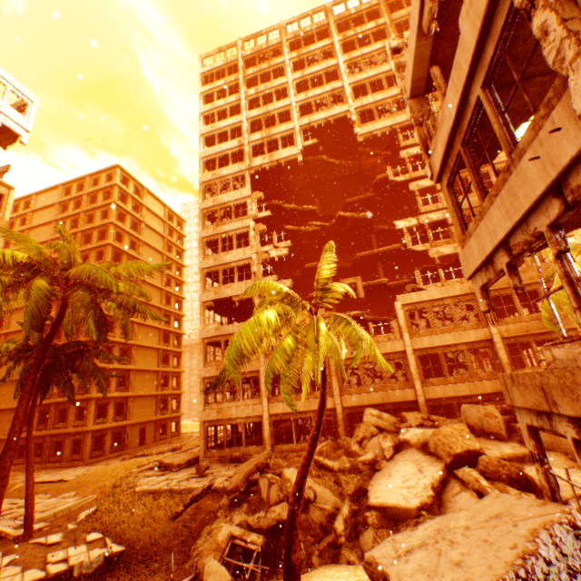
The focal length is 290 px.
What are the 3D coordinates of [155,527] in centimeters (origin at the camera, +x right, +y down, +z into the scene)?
(-534, 940, 1151)

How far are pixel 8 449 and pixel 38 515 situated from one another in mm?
10013

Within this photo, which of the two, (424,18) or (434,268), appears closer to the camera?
(424,18)

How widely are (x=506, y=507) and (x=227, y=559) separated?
6.58 metres

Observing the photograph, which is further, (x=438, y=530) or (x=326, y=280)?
(x=326, y=280)

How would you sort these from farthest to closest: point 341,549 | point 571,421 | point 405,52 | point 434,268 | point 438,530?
point 434,268 > point 405,52 > point 341,549 > point 438,530 > point 571,421

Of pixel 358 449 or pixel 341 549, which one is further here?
pixel 358 449

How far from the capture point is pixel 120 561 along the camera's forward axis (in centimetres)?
980

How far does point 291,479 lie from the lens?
1166 centimetres

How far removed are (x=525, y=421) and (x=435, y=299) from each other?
557 inches

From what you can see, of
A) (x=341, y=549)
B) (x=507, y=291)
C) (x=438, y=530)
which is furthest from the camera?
(x=507, y=291)

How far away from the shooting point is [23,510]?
16.7 metres

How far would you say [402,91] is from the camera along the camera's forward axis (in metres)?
9.82

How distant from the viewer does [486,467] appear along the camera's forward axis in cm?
1037

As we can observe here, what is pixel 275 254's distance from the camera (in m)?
23.5

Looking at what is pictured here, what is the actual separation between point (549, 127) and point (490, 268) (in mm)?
3238

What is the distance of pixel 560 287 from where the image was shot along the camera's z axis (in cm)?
430

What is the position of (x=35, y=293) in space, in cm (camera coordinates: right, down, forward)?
(-884, 11, 1009)

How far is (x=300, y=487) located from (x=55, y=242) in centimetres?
1180

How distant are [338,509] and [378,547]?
20.8 feet

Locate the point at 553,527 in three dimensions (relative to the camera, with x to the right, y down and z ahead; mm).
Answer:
(3612, 3262, 3992)

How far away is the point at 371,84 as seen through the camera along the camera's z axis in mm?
27047

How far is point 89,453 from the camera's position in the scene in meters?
28.9
